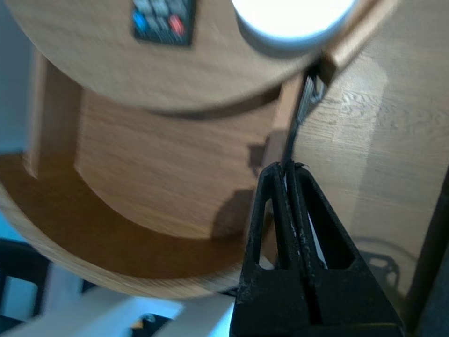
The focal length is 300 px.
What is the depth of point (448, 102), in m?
0.750
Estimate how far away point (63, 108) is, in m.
0.348
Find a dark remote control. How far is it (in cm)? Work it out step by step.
Position in the image: (162, 17)
Edges: (132, 19), (193, 23)
Apparent span = sqrt((193 - 132)**2 + (23 - 19)**2) = 61 px
True span ~ 5.2 cm
Distance = focal length * true span / apparent span = 300 * 5.2 / 61 = 25.6 cm
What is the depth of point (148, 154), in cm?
38.1
